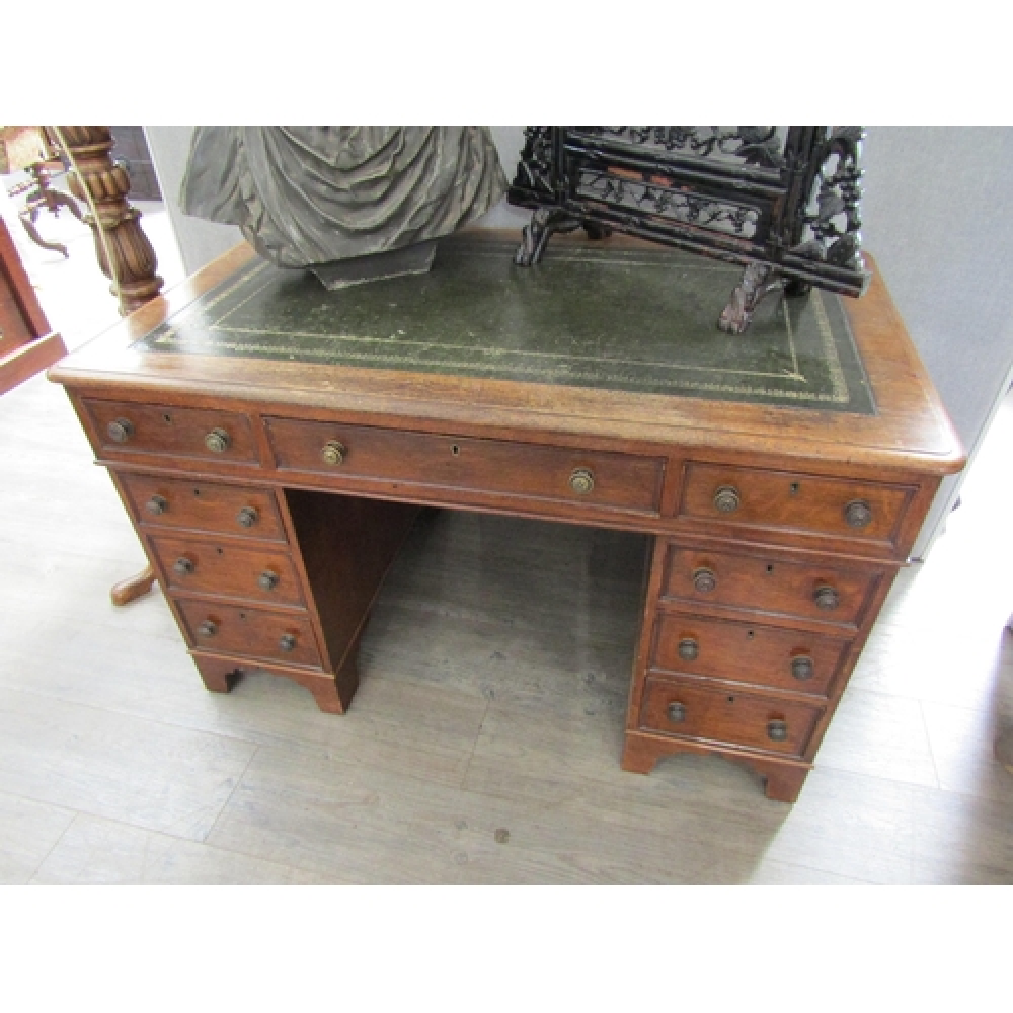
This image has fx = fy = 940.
**Question:** Tell me: the spot at pixel [450, 675] or the spot at pixel [345, 383], which is nearer the camera?
**Answer:** The spot at pixel [345, 383].

**Question:** what is distance of the spot at pixel [855, 440] to the camera
Round it.
**Answer:** 115 centimeters.

**Question:** What distance is the carved draped stone statue located at [343, 191] from the camera at? Round it.
**Answer:** 142 centimeters.

